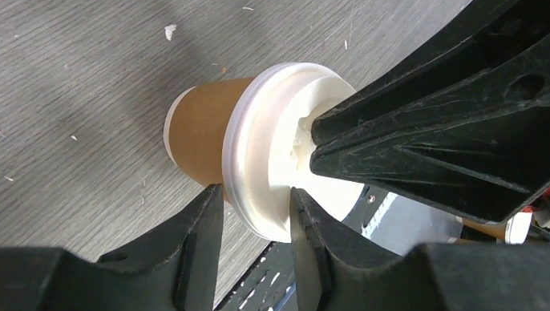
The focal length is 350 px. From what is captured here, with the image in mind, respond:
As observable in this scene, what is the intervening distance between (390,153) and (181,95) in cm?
13.7

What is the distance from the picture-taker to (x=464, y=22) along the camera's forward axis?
0.128 metres

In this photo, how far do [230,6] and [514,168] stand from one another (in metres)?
0.189

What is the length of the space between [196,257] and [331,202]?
0.317 ft

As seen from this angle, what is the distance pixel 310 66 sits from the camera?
0.161 metres

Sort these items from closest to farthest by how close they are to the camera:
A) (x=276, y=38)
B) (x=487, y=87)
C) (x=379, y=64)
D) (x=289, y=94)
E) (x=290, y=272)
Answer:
(x=487, y=87)
(x=289, y=94)
(x=276, y=38)
(x=290, y=272)
(x=379, y=64)

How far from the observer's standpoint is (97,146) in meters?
0.187

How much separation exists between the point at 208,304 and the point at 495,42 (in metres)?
0.132

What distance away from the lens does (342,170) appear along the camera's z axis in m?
0.146

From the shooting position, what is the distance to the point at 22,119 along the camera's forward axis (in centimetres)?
16.0

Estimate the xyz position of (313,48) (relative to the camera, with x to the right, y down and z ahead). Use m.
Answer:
(0.033, -0.093, 0.301)

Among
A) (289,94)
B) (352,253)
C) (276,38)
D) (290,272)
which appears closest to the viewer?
(352,253)

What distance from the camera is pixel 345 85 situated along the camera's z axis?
0.168m

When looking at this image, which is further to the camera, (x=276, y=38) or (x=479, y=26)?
(x=276, y=38)

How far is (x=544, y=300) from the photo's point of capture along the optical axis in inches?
1.28

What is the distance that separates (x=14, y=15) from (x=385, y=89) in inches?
6.61

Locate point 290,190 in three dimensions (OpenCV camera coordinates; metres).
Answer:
(0.007, 0.015, 0.149)

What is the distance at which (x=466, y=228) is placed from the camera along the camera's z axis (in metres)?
0.691

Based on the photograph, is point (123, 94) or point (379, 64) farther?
point (379, 64)

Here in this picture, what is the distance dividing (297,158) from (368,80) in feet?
0.833

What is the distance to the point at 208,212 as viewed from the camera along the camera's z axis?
0.370 ft

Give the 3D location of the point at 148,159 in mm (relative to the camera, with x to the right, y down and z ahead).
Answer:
(-78, 2, 211)

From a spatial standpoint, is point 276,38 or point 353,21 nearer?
point 276,38
